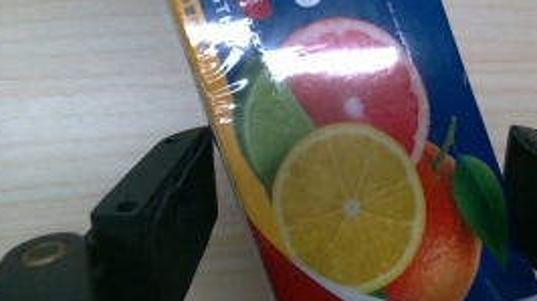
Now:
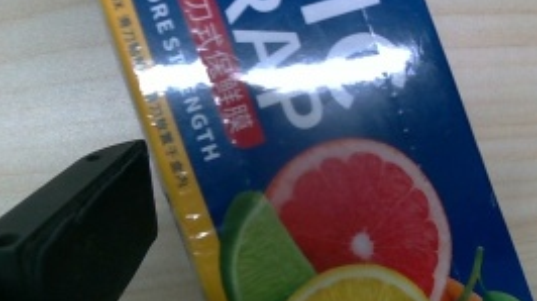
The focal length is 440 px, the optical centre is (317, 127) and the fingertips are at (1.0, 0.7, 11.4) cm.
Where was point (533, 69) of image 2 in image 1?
[502, 13]
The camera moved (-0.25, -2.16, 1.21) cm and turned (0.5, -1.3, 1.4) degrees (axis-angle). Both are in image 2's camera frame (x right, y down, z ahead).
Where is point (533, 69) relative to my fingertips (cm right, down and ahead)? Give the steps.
In image 1: (502, 13)
Lens distortion: small
Corrected for the turn = (502, 13) rotated by (-0.5, 1.3, -1.4) degrees = (511, 11)
Parallax in y = 11 − 69 = -58 px
Pixels from centre = 11 − 127 = -116 px
Depth = (focal length × move down − pixels from centre × move ahead) / parallax = (440 × (-2.16) − (-116) × 1.21) / (-58) = (-950.4 − (-140.36)) / (-58) = -810.04 / (-58) = 14.0 cm
Right of the camera = (x − centre x) × depth / focal length = (533 − 317) × 14.0 / 440 = 6.9 cm
Down from the camera = (y − centre y) × depth / focal length = (69 − 127) × 14.0 / 440 = -1.8 cm
Offset = (right, down, depth) − fingertips = (6.9, -1.8, 14.0) − (1.0, 0.7, 11.4) = (5.9, -2.5, 2.6) cm
Between the fingers? no
